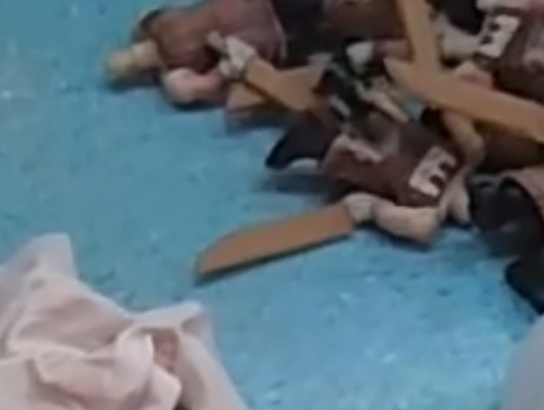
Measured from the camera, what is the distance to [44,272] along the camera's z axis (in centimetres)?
31.7

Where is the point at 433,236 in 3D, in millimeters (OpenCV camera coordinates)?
(42, 8, 367)

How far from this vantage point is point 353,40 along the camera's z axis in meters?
0.398

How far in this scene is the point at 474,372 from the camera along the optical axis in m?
0.345

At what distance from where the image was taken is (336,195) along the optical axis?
0.371 metres

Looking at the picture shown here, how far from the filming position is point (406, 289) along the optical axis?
0.359 m

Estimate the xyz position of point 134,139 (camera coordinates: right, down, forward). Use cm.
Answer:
(-3.7, -1.8, 38.1)

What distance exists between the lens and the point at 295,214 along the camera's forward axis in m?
0.367

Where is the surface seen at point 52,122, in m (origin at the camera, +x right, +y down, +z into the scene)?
(-0.060, -0.023, 0.383)

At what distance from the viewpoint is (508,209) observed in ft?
1.155

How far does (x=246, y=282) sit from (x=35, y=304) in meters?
0.067

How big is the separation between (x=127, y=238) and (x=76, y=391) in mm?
69

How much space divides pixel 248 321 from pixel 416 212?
0.172 ft

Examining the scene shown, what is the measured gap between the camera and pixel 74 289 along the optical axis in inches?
12.39

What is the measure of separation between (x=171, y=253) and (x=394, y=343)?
62 millimetres

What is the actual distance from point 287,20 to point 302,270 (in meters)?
0.073

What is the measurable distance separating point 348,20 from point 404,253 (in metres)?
0.072

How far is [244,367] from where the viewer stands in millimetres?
340
